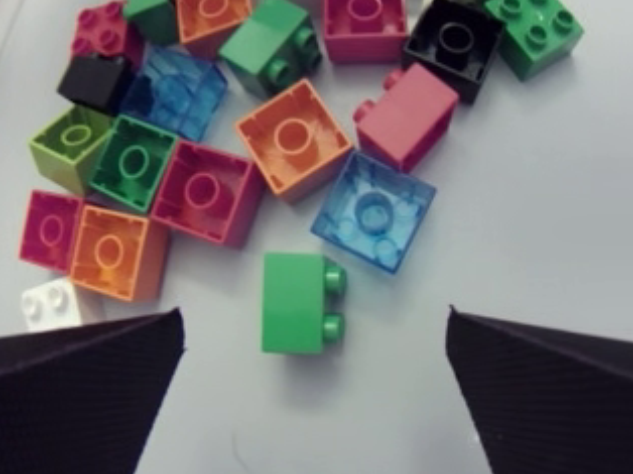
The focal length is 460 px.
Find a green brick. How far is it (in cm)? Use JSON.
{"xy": [299, 303], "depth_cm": 13.8}
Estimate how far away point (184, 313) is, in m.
0.17
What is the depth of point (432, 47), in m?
0.17
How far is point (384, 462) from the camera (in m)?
0.15
